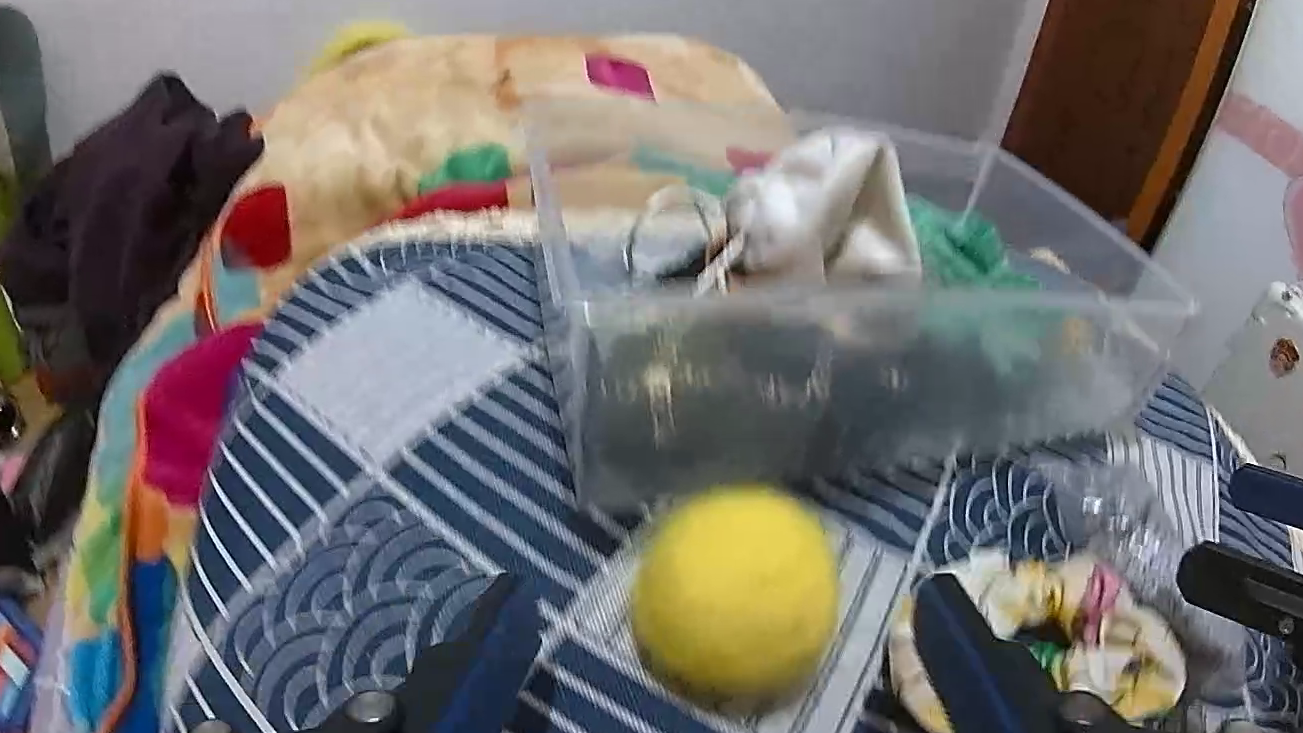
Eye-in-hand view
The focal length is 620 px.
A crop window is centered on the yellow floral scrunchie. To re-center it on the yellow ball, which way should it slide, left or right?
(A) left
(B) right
(A)
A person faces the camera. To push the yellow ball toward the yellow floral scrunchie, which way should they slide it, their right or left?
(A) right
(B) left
(B)
